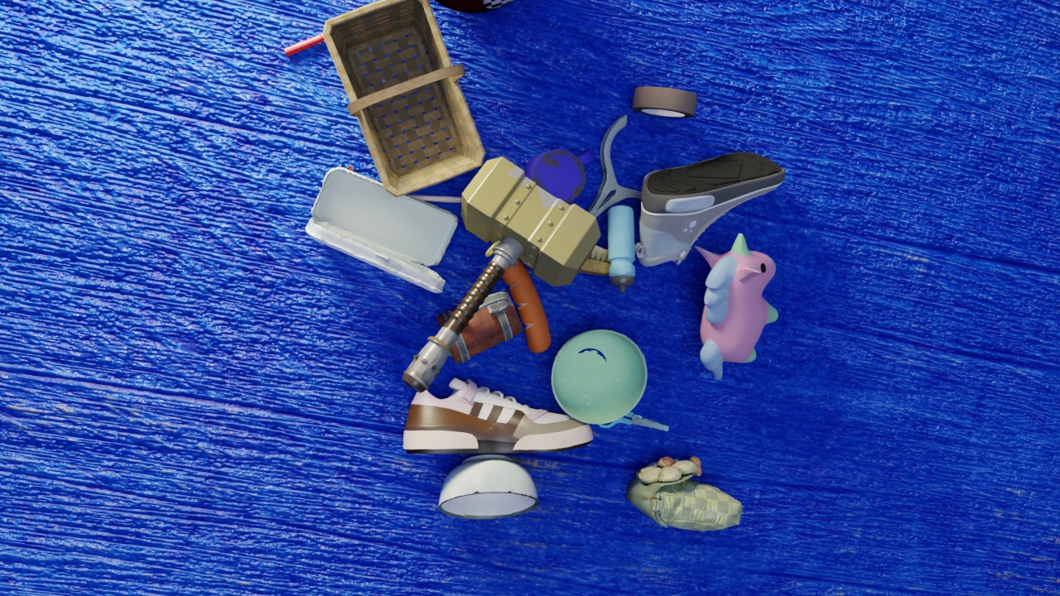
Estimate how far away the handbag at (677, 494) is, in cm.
124.6
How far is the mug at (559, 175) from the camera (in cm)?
113.4
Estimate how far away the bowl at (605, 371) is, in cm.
119.6
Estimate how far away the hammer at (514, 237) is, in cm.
104.5
